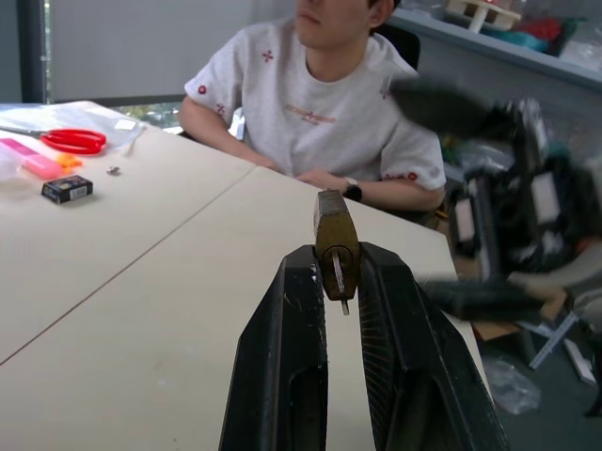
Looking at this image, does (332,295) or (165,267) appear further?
(165,267)

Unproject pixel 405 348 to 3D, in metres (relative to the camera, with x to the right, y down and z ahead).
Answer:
(0.018, 0.020, 0.062)

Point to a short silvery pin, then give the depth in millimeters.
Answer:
(339,270), 95 millimeters

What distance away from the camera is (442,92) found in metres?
0.16

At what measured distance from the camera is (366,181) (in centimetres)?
83.9

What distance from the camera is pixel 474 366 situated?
62 millimetres

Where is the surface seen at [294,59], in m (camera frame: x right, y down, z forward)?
(-0.012, -0.377, 0.823)

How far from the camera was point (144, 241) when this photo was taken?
1.326 ft

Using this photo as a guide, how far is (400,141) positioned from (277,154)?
0.28m

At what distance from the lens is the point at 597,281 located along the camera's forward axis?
0.16 m

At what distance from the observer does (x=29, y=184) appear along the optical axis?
43.0 centimetres

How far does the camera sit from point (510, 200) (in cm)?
16.7

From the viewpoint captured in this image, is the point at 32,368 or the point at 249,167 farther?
the point at 249,167

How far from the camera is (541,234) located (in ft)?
0.49

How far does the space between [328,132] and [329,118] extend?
0.101ft

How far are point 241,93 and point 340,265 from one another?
85.8 centimetres

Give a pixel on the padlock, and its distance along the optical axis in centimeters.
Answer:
(335, 235), 9.8 centimeters

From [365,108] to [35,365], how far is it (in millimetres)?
734

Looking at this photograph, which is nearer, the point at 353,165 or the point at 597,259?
the point at 597,259
